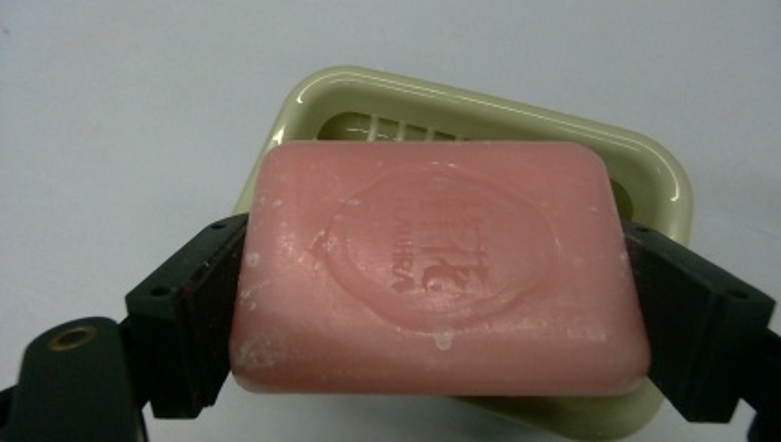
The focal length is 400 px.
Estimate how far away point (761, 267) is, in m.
0.131
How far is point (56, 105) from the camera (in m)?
0.176
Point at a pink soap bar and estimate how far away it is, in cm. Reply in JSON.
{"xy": [437, 282], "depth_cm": 7.0}
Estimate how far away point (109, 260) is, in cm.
15.1
